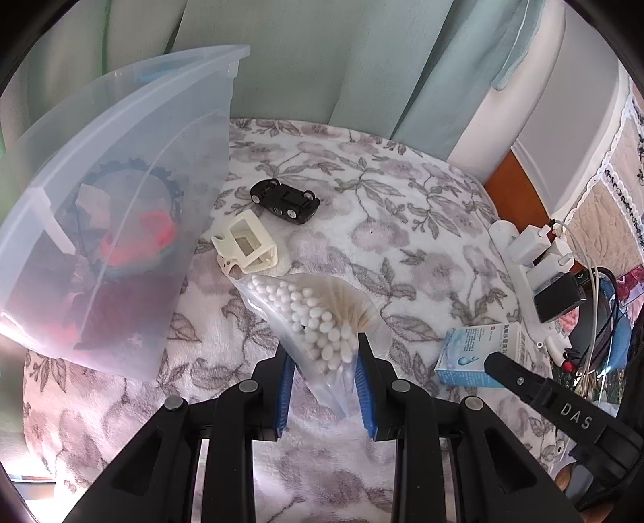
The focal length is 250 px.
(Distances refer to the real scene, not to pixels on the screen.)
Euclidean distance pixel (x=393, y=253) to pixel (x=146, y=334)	235 mm
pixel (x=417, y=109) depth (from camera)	308 mm
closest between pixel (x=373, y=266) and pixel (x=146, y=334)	pixel (x=146, y=334)
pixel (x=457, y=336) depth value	192 mm
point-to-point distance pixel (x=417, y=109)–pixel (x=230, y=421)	438 mm
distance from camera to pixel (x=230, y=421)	59 mm
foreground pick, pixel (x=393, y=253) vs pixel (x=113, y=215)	pixel (x=113, y=215)
